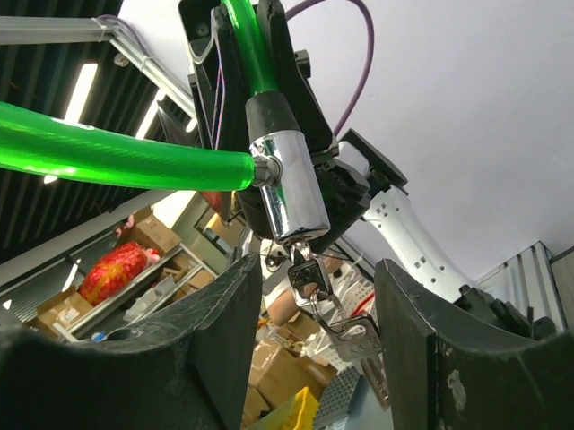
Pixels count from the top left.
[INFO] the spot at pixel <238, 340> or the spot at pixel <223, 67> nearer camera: The spot at pixel <238, 340>.
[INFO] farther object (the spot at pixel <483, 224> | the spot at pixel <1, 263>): The spot at pixel <1, 263>.
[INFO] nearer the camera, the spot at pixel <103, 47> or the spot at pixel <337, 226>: The spot at pixel <337, 226>.
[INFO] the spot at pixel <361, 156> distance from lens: 55 centimeters.
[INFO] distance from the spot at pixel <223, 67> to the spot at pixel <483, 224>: 68 centimeters.
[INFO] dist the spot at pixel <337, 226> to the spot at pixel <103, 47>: 272 centimeters.
